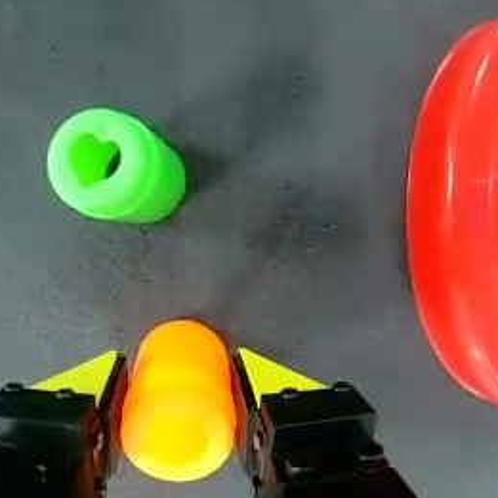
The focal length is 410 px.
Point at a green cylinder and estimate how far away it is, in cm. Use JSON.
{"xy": [142, 165], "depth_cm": 8.1}
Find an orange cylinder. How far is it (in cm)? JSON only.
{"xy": [180, 415], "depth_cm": 8.0}
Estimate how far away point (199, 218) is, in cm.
12.9
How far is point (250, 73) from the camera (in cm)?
12.8
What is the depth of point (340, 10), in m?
0.124
